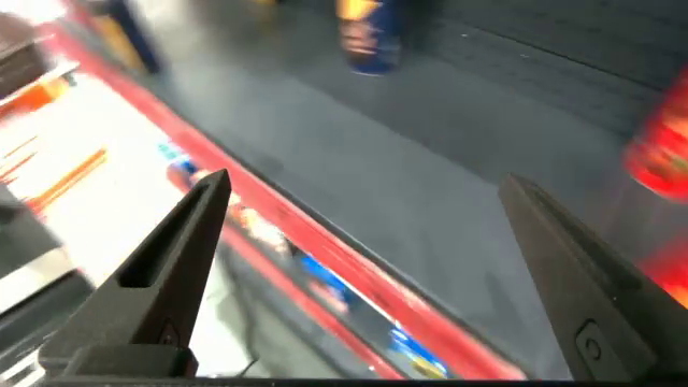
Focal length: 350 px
Report the depth difference of the spot at (228, 65) with respect to the spot at (513, 145). Answer in m. Answer in JSON. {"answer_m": 0.098}
Say the depth of the spot at (600, 125). Answer in m. Answer in JSON. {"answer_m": 0.374}
In this picture, how far from the camera is the spot at (655, 210) (m)? Answer in JSON. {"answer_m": 0.320}
What's the range from the camera to the spot at (489, 233) (m)? Answer in JSON. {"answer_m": 0.320}
